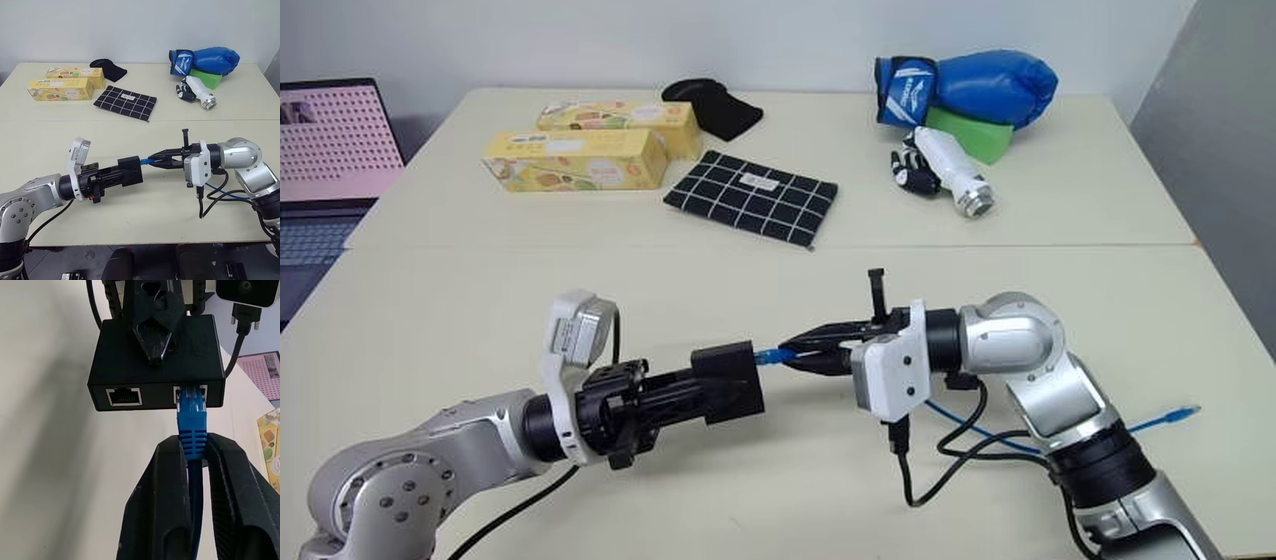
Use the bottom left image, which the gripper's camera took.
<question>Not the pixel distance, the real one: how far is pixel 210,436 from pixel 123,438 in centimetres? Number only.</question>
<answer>18.3</answer>
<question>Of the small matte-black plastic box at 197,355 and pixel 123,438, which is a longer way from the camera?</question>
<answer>pixel 123,438</answer>
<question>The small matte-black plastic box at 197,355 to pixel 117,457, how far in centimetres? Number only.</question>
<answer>15.8</answer>
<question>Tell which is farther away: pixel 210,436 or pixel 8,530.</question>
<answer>pixel 8,530</answer>
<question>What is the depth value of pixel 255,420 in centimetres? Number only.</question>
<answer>60.4</answer>
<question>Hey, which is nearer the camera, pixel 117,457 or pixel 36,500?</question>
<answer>pixel 36,500</answer>
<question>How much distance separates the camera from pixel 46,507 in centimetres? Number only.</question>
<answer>19.2</answer>
